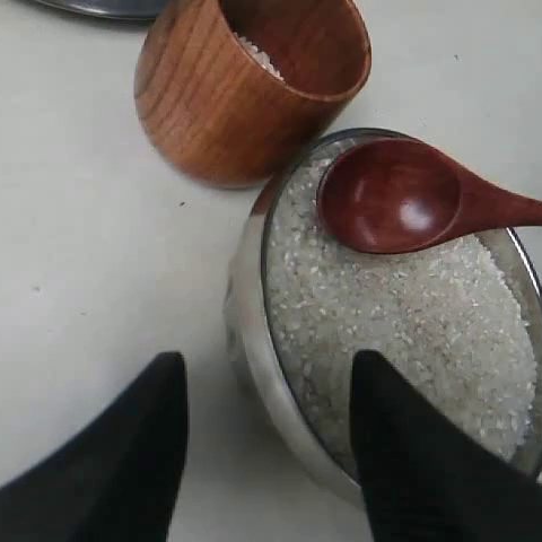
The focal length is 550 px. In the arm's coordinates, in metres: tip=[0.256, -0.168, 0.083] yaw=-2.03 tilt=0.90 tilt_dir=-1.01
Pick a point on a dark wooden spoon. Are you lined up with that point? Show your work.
Dark wooden spoon: pixel (395, 197)
Going straight down, the gripper lands at: (121, 419)
Gap right in the picture: about 0.068 m
Gap up in the picture: about 0.074 m
Picture right, in the arm's axes = (cos(yaw), sin(yaw)) = (cos(-2.03), sin(-2.03)) = (-0.443, -0.896)
Picture up, in the arm's axes = (-sin(yaw), cos(yaw)) = (0.896, -0.443)
Move = gap right * picture right + gap up * picture up = 0.068 * (-0.443, -0.896) + 0.074 * (0.896, -0.443) = (0.036, -0.094) m
Target = tip + move = (0.256, -0.168) + (0.036, -0.094) = (0.292, -0.262) m
Distance to move = sqrt(0.036^2 + (-0.094)^2) = 0.101 m
Lined up (within 0.02 m)? 0.101 >= 0.02, so no
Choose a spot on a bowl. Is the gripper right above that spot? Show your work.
Bowl: pixel (230, 123)
Going straight down, the gripper lands at: (121, 419)
Gap right in the picture: about 0.010 m
Gap up in the picture: about 0.093 m
Picture right, in the arm's axes = (cos(yaw), sin(yaw)) = (cos(-2.03), sin(-2.03)) = (-0.443, -0.896)
Picture up, in the arm's axes = (-sin(yaw), cos(yaw)) = (0.896, -0.443)
Move = gap right * picture right + gap up * picture up = 0.010 * (-0.443, -0.896) + 0.093 * (0.896, -0.443) = (0.079, -0.050) m
Target = tip + move = (0.256, -0.168) + (0.079, -0.050) = (0.335, -0.218) m
Distance to move = sqrt(0.079^2 + (-0.050)^2) = 0.093 m
Lined up (within 0.02 m)? 0.093 >= 0.02, so no
